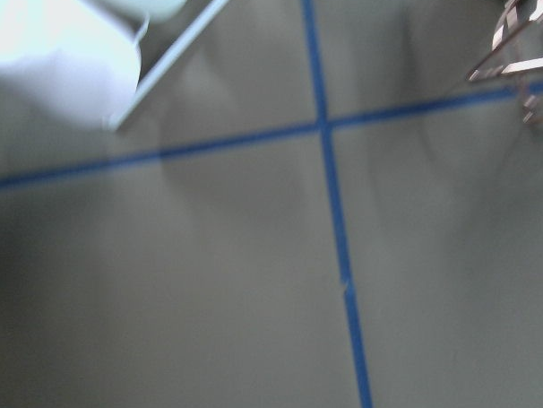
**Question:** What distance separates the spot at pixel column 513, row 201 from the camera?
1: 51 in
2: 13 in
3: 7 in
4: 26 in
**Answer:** 2

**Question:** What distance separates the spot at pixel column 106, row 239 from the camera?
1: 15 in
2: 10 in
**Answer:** 1

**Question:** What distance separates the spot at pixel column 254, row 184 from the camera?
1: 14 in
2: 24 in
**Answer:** 1

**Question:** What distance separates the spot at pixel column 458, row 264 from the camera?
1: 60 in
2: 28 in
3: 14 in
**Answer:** 3

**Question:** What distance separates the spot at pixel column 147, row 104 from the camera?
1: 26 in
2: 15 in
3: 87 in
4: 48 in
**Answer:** 2

